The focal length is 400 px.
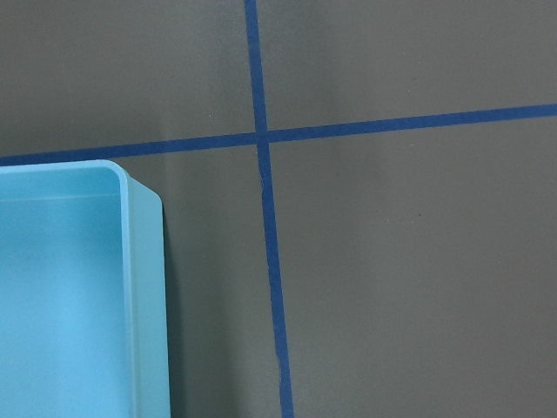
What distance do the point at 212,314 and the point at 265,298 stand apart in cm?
4.7

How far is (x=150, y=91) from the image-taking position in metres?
0.350

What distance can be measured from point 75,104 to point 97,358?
0.218 m

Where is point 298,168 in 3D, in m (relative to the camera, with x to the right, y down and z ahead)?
(0.018, -0.034, 0.348)

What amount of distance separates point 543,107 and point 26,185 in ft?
1.395

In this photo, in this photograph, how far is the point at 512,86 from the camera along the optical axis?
1.152 ft

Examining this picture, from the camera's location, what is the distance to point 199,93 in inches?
13.79

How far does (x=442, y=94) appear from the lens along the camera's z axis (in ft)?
1.151

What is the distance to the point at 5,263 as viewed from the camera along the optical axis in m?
0.339

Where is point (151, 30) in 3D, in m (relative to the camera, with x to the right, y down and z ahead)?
(-0.112, -0.156, 0.353)

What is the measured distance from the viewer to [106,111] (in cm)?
34.9

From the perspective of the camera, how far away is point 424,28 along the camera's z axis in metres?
0.354

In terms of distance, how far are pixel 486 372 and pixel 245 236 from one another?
0.235 m

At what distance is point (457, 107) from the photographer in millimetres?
350

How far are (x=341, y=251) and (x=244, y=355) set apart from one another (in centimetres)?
12.1

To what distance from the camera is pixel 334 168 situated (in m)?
0.348

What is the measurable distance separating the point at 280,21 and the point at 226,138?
11.4cm

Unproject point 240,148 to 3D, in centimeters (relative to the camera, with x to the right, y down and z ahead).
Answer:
(-3.3, -5.1, 34.8)
